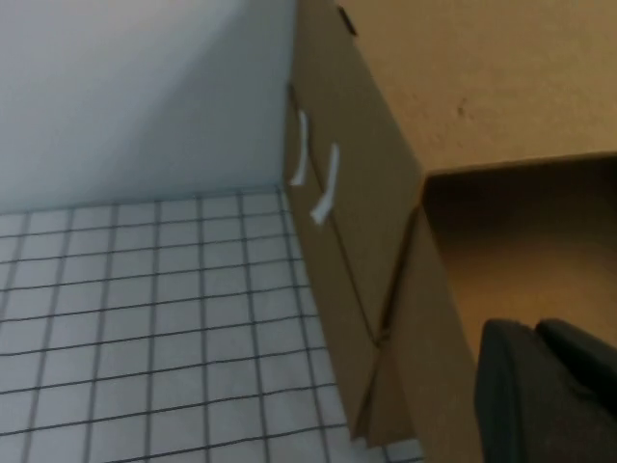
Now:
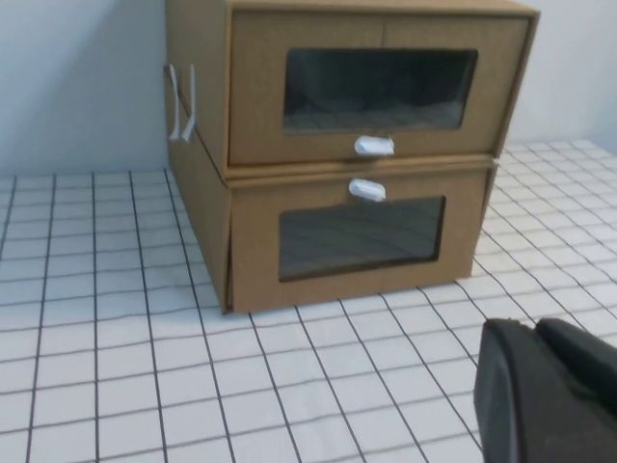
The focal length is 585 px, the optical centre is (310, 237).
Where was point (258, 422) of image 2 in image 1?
out of view
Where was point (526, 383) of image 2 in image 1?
on the gripper
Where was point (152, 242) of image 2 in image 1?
[266, 313]
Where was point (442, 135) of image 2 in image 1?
out of view
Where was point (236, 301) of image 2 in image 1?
[371, 436]
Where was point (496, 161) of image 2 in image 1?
out of view
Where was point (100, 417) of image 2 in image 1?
out of view
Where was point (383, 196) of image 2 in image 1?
hidden
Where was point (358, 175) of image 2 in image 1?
hidden
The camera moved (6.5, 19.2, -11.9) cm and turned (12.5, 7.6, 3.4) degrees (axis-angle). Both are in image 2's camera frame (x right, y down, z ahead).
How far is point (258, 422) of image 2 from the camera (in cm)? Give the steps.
Same point in image 1: out of view, so can't triangulate
Depth ≈ 45.1 cm
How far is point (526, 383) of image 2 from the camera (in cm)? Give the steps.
Same point in image 1: it moves with the camera, so can't triangulate
Depth ≈ 9.1 cm
